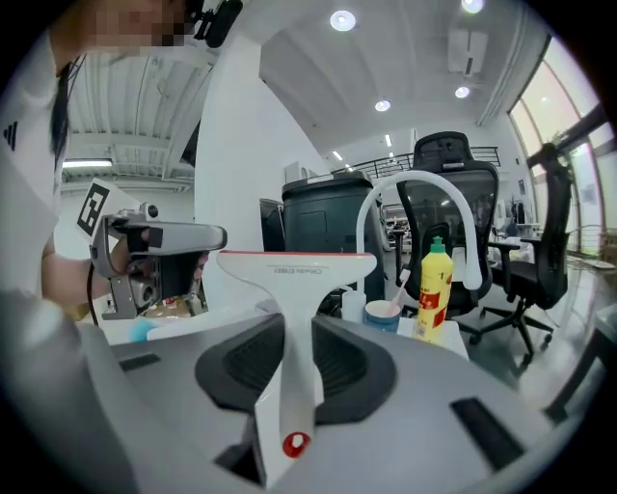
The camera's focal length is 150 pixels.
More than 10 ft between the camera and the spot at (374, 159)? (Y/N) Y.
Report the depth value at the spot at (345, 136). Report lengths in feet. 14.9 ft.
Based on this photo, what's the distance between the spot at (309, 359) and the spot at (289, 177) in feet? 7.4 ft.
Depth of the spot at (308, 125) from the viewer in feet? 13.6 ft.
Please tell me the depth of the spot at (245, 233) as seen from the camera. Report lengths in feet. 1.9 ft.
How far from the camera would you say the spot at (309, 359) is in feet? 0.3 ft.
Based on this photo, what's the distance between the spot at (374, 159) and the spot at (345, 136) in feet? 4.8 ft.
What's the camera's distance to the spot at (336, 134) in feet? 14.8 ft.
